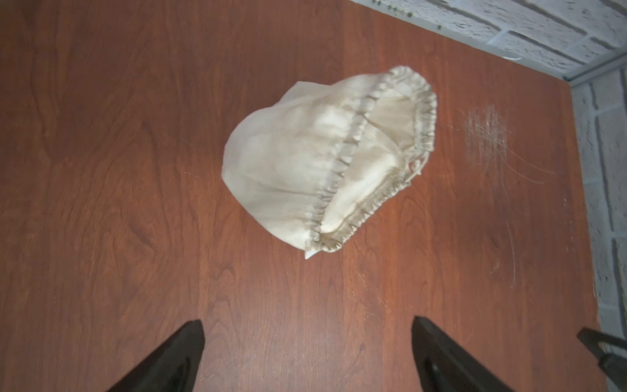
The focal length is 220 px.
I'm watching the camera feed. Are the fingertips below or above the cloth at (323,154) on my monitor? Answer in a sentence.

The fingertips appear below the cloth at (323,154) in the image.

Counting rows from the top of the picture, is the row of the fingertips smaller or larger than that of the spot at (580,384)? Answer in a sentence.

The row number is smaller for the fingertips.

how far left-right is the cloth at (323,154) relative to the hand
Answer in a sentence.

The side offset from the fingertips to the cloth at (323,154) works out to 0.9 centimeters to the right.

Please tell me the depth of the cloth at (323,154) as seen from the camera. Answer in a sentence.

The camera sees the cloth at (323,154) at a depth of 13.2 centimeters.

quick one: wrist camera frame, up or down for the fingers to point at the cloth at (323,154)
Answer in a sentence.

From the wrist cam's viewpoint, getting the tool on the cloth at (323,154) means going up.

